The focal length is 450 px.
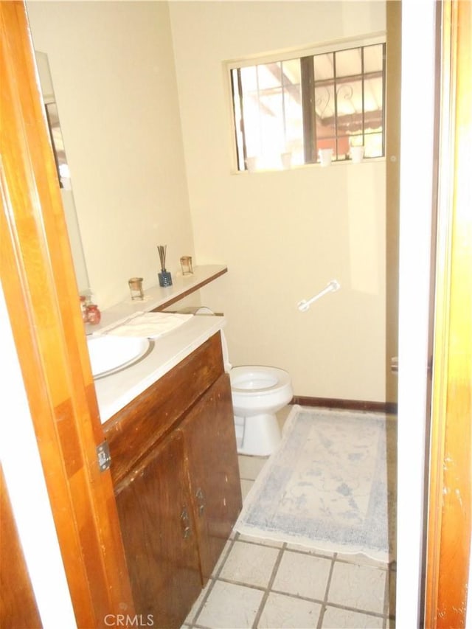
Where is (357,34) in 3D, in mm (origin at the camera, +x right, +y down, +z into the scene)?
(613, -1417, 2262)

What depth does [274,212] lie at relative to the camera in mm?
2615

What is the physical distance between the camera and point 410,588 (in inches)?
30.4

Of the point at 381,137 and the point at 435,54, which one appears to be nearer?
the point at 435,54

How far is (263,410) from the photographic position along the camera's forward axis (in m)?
2.33

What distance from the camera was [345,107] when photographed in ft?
8.10

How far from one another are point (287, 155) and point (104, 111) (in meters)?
1.01

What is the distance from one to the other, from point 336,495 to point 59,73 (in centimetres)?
216

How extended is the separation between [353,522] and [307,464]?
0.45 meters

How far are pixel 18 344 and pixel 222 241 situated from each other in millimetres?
2108

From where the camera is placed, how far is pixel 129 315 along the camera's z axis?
6.00ft

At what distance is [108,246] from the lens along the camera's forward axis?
2.06 m

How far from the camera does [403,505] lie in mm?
746

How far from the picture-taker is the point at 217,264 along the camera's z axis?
2.83 metres

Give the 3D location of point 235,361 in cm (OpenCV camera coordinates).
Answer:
(0, 31, 298)

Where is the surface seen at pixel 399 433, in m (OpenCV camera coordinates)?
(0.26, 0.19, 0.72)

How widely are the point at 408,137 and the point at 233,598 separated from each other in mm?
1634

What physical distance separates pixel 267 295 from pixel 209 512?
4.78 ft

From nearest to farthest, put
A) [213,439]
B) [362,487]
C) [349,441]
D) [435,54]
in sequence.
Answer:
[435,54]
[213,439]
[362,487]
[349,441]

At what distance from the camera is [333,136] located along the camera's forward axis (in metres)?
2.52

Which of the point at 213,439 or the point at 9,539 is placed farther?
the point at 213,439

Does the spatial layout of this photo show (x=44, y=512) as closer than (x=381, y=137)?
Yes

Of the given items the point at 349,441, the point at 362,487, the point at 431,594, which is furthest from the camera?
the point at 349,441
